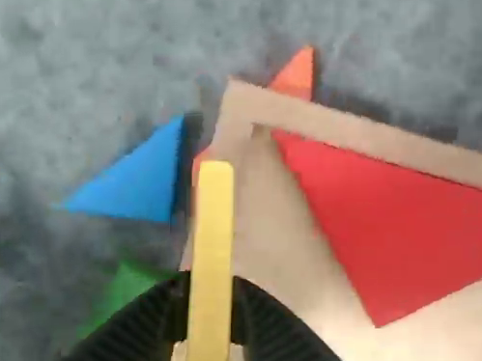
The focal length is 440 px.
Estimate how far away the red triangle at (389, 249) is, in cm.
14.6
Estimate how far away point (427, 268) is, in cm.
14.0
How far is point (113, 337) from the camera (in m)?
0.100
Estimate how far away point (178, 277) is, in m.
0.126
